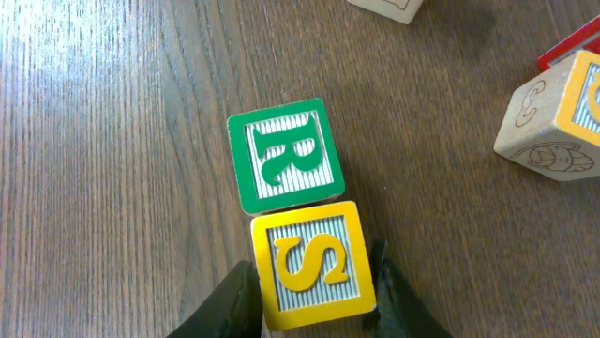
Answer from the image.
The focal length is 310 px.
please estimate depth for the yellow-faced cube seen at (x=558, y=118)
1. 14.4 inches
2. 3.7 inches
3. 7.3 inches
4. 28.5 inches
2
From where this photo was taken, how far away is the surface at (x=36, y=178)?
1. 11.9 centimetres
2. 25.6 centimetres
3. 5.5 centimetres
1
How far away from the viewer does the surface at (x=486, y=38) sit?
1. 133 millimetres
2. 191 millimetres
1
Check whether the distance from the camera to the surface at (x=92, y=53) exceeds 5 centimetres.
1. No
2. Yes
2
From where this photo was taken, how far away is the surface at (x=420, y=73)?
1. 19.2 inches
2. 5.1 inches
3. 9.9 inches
2
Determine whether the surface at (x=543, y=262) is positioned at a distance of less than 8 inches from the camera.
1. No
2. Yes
2
